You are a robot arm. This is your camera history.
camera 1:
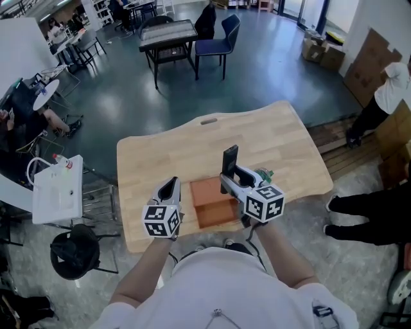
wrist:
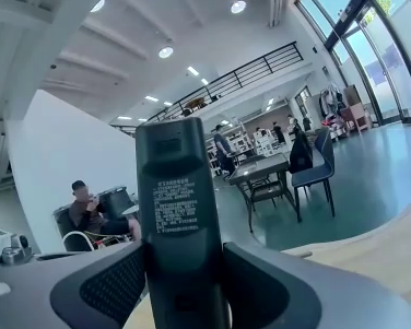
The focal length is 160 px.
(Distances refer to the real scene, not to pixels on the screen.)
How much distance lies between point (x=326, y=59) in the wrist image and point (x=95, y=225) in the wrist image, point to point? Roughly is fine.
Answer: About 6.4m.
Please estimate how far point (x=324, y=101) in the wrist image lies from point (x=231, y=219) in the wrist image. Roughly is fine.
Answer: roughly 4.6m
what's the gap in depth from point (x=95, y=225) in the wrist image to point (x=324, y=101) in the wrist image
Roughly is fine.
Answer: Point (x=324, y=101) in the wrist image is 2.6m farther back.
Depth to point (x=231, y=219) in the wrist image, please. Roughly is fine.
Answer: Around 2.3m.
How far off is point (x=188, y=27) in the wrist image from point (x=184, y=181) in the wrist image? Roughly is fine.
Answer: Somewhere around 7.1m.
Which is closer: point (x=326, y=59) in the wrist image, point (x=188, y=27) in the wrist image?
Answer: Going with point (x=326, y=59) in the wrist image.
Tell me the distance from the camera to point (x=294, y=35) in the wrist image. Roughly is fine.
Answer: Around 4.5m.
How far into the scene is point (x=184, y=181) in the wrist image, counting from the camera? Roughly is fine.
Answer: Around 0.1m.
